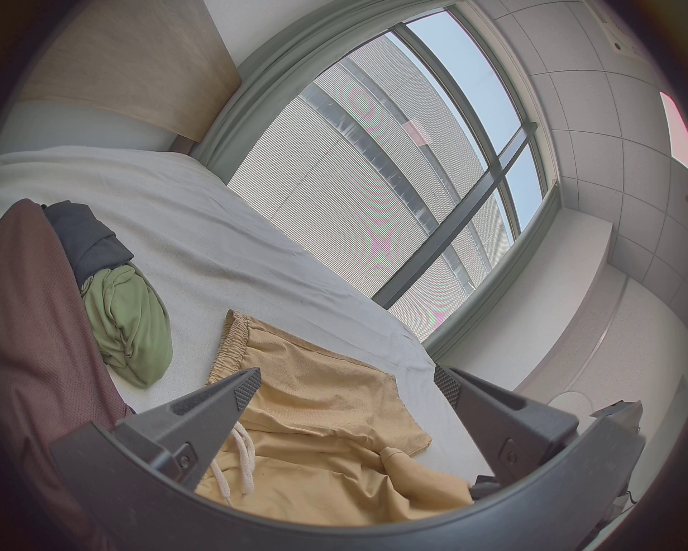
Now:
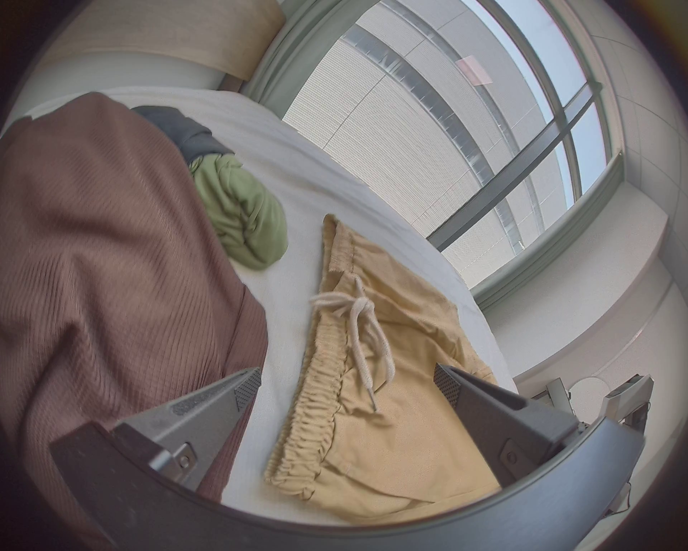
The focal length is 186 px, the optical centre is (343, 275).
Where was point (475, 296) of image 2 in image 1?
[429, 347]
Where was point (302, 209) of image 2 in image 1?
[203, 307]
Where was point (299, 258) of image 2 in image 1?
[185, 371]
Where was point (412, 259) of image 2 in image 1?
[344, 333]
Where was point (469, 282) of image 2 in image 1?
[422, 334]
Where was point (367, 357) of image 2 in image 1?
[239, 477]
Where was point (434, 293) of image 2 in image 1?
[359, 376]
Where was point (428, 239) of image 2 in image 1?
[374, 297]
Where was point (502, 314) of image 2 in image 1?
[461, 356]
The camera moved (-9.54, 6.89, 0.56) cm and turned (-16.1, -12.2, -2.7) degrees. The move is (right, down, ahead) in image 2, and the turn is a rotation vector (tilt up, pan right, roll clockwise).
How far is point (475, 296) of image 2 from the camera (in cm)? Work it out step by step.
Same point in image 1: (429, 347)
Lens distortion: too large to triangulate
Depth ≈ 156.2 cm
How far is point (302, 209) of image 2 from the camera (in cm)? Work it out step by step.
Same point in image 1: (203, 307)
Lens distortion: too large to triangulate
Depth ≈ 28.0 cm
